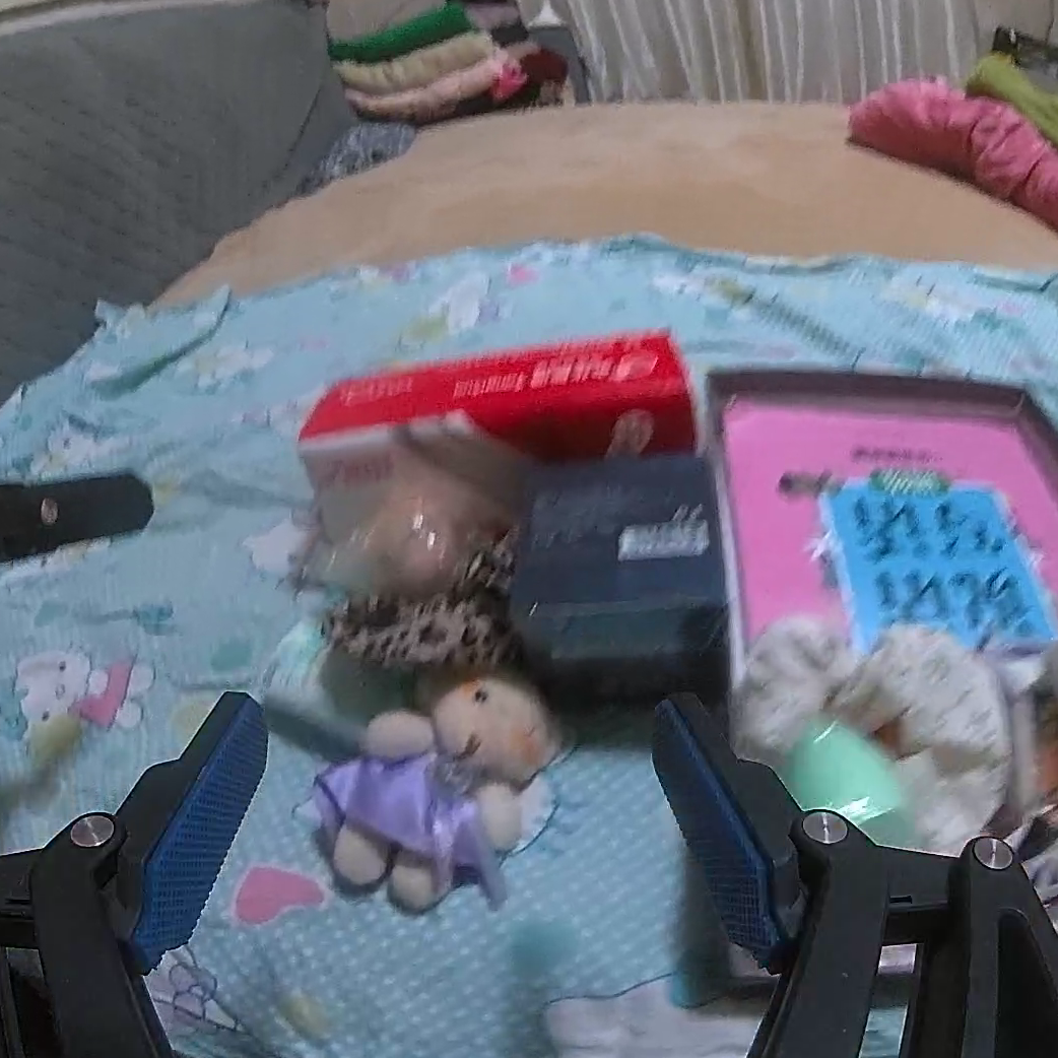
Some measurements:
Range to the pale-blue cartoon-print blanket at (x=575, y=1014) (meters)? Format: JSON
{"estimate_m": 0.156}
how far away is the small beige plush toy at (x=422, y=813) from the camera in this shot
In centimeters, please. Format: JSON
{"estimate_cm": 19.5}
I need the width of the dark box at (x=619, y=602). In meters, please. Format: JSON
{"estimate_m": 0.072}
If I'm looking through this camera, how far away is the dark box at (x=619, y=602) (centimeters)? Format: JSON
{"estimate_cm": 20.0}
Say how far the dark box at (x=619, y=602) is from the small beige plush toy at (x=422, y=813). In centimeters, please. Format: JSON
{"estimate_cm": 9.6}
